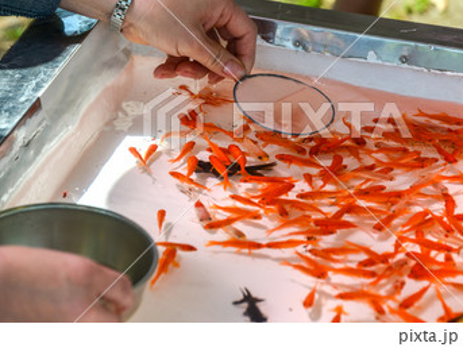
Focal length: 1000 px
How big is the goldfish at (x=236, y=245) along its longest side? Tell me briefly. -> About 44 mm, I think.
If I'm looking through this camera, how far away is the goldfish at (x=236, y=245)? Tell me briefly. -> Roughly 772 mm.
